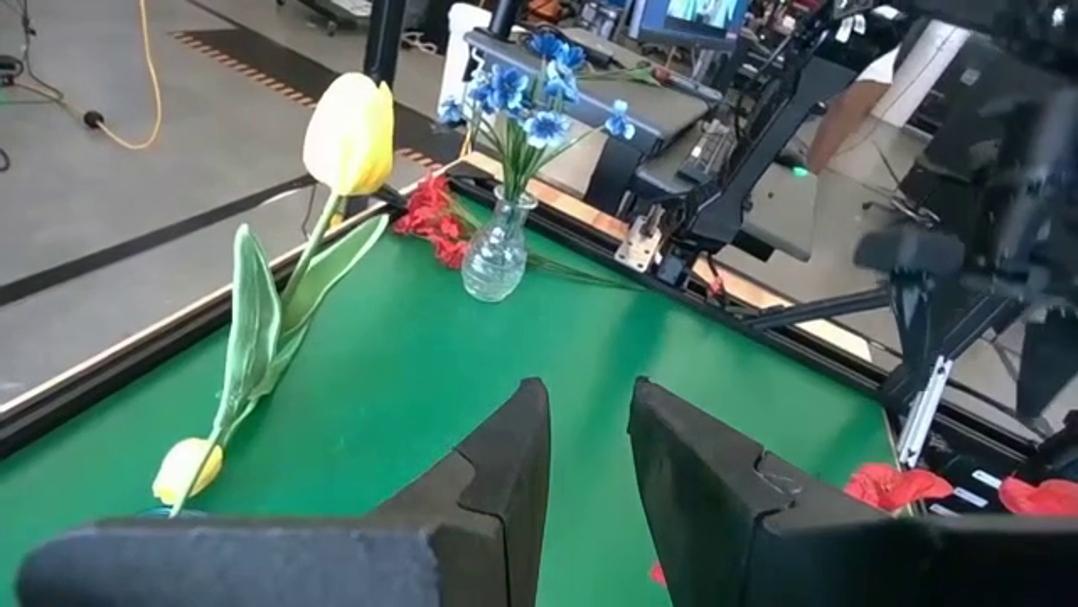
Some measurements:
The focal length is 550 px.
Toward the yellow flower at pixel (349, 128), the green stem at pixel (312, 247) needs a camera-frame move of 2.2 centimeters right, 4.2 centimeters up and 1.9 centimeters back.
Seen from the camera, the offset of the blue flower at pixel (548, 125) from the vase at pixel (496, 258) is 5.9 centimeters right, 8.6 centimeters up and 20.5 centimeters back.
